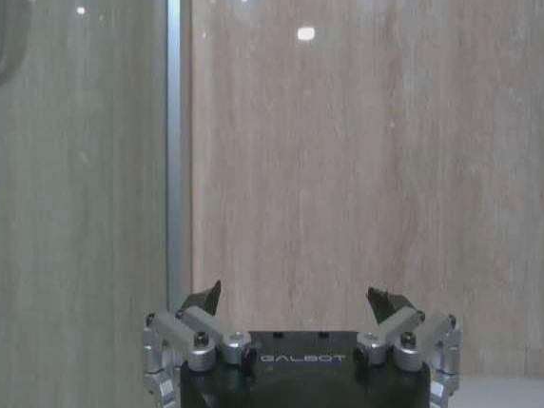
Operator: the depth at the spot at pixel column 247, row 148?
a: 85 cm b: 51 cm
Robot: b: 51 cm
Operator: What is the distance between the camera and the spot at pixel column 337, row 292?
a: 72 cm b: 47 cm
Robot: b: 47 cm
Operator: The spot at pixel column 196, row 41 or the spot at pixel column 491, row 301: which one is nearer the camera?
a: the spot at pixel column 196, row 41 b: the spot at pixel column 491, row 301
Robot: b: the spot at pixel column 491, row 301
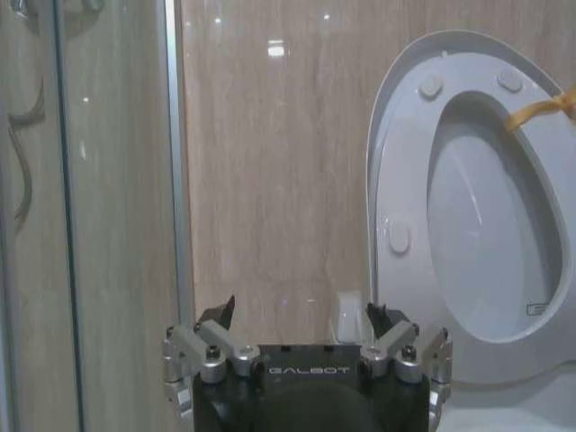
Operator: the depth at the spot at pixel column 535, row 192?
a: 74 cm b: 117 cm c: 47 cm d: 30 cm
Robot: c: 47 cm
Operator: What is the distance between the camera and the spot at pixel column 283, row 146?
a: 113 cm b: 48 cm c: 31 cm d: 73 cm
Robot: d: 73 cm
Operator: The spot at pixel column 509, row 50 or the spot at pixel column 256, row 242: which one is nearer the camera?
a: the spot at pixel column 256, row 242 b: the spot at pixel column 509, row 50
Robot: b: the spot at pixel column 509, row 50
